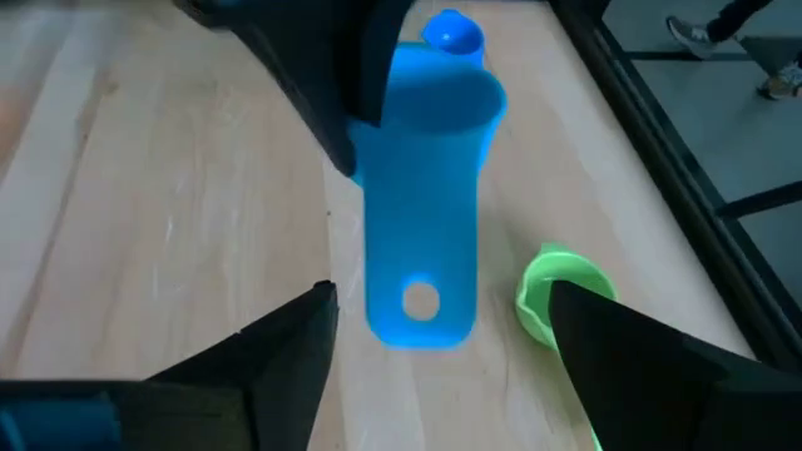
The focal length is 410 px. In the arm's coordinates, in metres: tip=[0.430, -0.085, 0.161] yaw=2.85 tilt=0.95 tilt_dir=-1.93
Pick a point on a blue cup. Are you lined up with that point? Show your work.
Blue cup: at (453, 33)
Going straight down, the gripper lands at: (441, 296)
Error right in the image ~ 0.053 m
Error up in the image ~ 0.357 m
Image right, in the arm's axes = (cos(yaw), sin(yaw)) = (cos(2.85), sin(2.85)) = (-0.958, 0.287)
Image up, in the arm's axes = (-sin(yaw), cos(yaw)) = (-0.287, -0.958)
Move = error right * image right + error up * image up = 0.053 * (-0.958, 0.287) + 0.357 * (-0.287, -0.958) = (-0.153, -0.327) m
Goal = tip + move = (0.430, -0.085) + (-0.153, -0.327) = (0.277, -0.412) m
Distance to move = sqrt((-0.153)**2 + (-0.327)**2) = 0.361 m
Lined up (within 0.02 m)? 0.361 >= 0.02, so no
